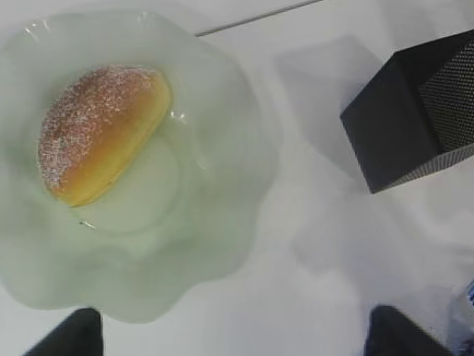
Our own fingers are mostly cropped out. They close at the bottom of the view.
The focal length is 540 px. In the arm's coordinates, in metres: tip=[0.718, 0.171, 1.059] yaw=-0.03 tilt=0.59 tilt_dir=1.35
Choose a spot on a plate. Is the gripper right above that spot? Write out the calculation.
Plate: pixel (173, 227)
Spot straight below the gripper: (180, 327)
Offset right in the picture ≈ -0.007 m
Offset up in the picture ≈ 0.075 m
Picture right, in the arm's axes = (cos(yaw), sin(yaw)) = (cos(-0.03), sin(-0.03)) = (1.000, -0.030)
Picture up, in the arm's axes = (-sin(yaw), cos(yaw)) = (0.030, 1.000)
Move = offset right · picture right + offset up · picture up = -0.007 · (1.000, -0.030) + 0.075 · (0.030, 1.000) = (-0.005, 0.075) m
Goal = tip + move = (0.718, 0.171) + (-0.005, 0.075) = (0.713, 0.246) m
Length of the move = √((-0.005)² + 0.075²) = 0.075 m
Lined up (within 0.02 m)? 0.075 ≥ 0.02, so no
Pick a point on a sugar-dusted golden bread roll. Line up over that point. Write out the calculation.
Sugar-dusted golden bread roll: pixel (105, 117)
Spot straight below the gripper: (180, 327)
Offset right in the picture ≈ -0.056 m
Offset up in the picture ≈ 0.135 m
Picture right, in the arm's axes = (cos(yaw), sin(yaw)) = (cos(-0.03), sin(-0.03)) = (1.000, -0.030)
Picture up, in the arm's axes = (-sin(yaw), cos(yaw)) = (0.030, 1.000)
Move = offset right · picture right + offset up · picture up = -0.056 · (1.000, -0.030) + 0.135 · (0.030, 1.000) = (-0.052, 0.137) m
Goal = tip + move = (0.718, 0.171) + (-0.052, 0.137) = (0.666, 0.308) m
Length of the move = √((-0.052)² + 0.137²) = 0.147 m
Lined up already (within 0.02 m)? 0.147 ≥ 0.02, so no
